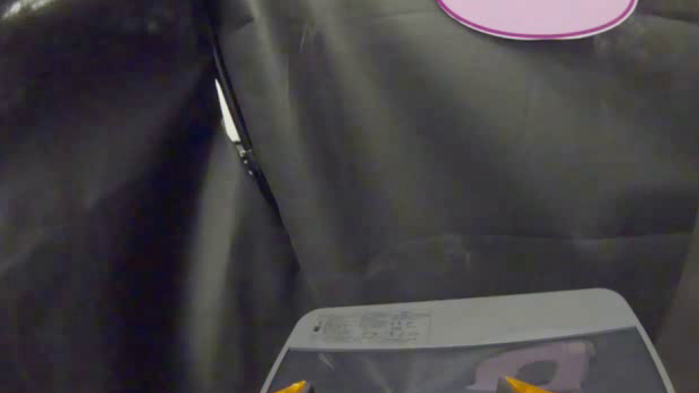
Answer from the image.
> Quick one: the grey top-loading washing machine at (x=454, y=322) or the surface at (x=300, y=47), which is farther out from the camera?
surface at (x=300, y=47)
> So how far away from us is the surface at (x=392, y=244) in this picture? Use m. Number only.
0.441
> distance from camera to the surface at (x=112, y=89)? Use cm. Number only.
27.0
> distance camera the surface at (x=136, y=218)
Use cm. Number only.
29.5
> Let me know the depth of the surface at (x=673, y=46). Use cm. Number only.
25.8
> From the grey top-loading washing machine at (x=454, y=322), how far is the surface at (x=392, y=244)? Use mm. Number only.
162
